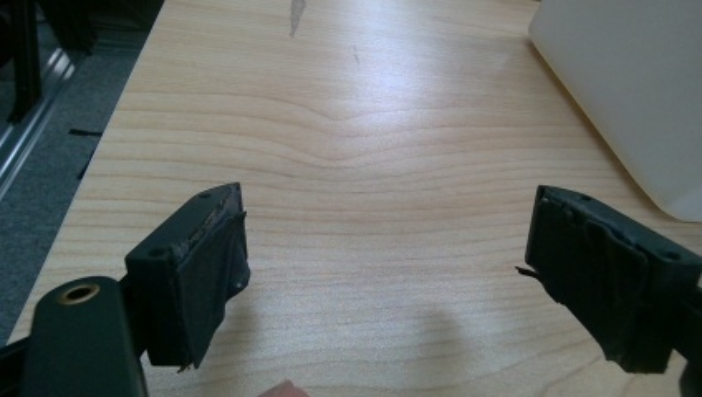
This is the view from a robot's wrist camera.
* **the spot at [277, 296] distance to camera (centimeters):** 14
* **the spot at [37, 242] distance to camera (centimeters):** 84
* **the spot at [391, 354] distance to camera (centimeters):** 13
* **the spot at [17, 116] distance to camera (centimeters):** 104
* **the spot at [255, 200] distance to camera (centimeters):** 17
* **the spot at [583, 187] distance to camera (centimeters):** 21
